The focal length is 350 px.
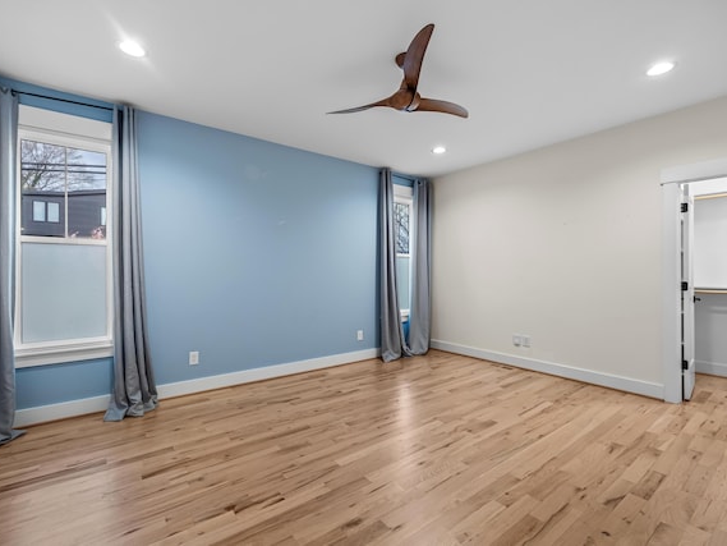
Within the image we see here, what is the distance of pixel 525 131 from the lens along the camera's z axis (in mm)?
3726

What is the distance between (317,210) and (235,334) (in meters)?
1.74

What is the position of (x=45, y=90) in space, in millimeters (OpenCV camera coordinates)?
(-2490, -1428, 2668)

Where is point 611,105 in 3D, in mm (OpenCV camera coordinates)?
(2144, -1453, 3176)

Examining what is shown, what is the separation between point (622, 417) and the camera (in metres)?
2.99

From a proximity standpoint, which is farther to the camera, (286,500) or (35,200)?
(35,200)

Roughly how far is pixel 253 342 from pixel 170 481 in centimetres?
187

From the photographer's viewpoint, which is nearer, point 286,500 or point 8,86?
point 286,500

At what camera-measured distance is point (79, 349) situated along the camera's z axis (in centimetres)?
279

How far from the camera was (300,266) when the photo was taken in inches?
165

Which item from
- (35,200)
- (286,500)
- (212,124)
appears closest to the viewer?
(286,500)

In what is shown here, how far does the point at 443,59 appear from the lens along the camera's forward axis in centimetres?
244

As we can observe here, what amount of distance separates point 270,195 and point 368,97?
5.15 ft

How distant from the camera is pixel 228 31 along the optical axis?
6.95ft

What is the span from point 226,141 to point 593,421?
417 centimetres

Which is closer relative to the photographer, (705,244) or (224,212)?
(224,212)

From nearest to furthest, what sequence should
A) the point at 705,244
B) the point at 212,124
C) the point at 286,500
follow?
the point at 286,500
the point at 212,124
the point at 705,244

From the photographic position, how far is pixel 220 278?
3563 mm

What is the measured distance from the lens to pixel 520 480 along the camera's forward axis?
2.07 metres

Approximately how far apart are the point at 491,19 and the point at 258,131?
239 cm

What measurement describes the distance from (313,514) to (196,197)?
9.54 ft

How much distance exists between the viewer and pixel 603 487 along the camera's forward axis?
2.02 metres

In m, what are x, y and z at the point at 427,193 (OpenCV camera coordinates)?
(0.96, -1.20, 5.44)
